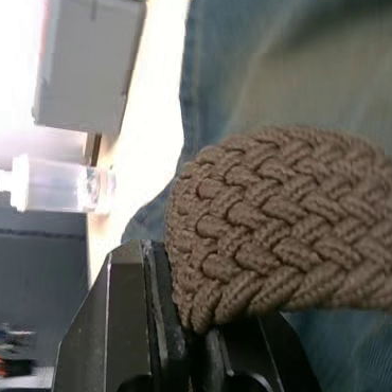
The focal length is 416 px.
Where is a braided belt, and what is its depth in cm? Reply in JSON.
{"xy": [286, 218], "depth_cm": 5.9}
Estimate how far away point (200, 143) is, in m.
0.346
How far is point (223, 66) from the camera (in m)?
0.317
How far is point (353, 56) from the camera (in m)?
0.191
